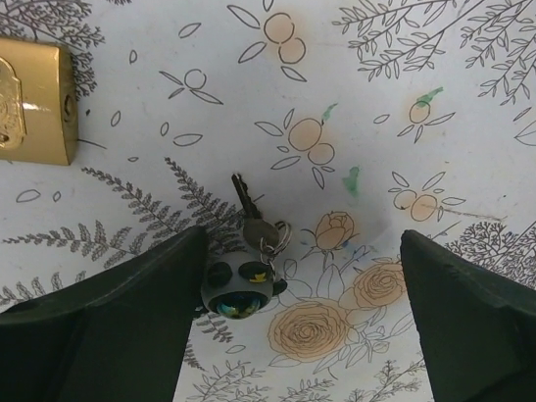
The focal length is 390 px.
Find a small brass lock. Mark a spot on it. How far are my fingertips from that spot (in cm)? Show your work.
Where the fingertips would meet: pixel (302, 237), depth ≈ 14.9 cm
Small brass lock: pixel (37, 91), depth ≈ 10.8 cm
Ahead = object depth - fingertip depth = 10.8 - 14.9 = -4.1 cm
Right of the fingertips ≈ -7.5 cm
Down from the fingertips ≈ -4.6 cm
Straight-line distance = √(ahead² + right² + down²) = √((-4.1)² + (-7.5)² + (-4.6)²) = 9.7 cm
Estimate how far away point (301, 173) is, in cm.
14.5
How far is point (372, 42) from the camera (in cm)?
12.8
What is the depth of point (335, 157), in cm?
14.5
